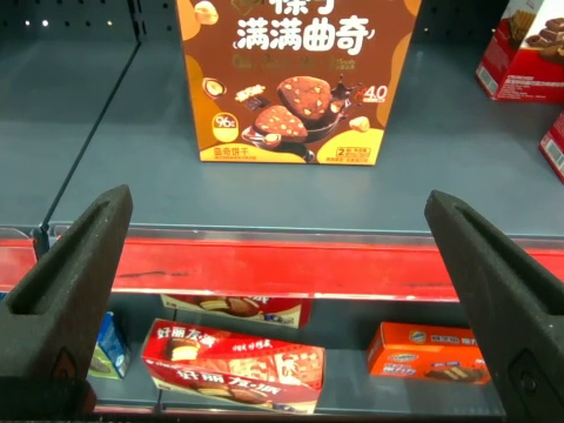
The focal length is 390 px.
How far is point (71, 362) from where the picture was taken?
0.076m

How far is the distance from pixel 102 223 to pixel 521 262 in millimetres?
103

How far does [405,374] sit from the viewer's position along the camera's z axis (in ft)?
2.002

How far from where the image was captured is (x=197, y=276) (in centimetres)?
26.0

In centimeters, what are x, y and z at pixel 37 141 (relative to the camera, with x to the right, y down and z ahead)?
(-21.2, -6.1, 31.7)

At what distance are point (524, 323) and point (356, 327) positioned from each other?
610 millimetres

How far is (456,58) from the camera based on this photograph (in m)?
0.439

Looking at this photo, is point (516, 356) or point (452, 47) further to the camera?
point (452, 47)

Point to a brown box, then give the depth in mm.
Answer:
(294, 76), 247 mm

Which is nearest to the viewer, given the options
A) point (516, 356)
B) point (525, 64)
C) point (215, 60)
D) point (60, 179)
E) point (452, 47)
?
point (516, 356)

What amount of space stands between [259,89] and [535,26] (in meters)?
0.242

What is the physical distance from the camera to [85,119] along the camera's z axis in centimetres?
34.1

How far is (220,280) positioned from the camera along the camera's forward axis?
0.860ft

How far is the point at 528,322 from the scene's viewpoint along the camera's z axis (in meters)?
0.081

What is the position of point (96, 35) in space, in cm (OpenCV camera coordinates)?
(-22.4, -21.3, 44.9)

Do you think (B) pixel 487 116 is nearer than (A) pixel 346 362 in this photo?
Yes

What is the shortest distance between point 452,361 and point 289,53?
51.7 centimetres

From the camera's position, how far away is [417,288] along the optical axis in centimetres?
26.7
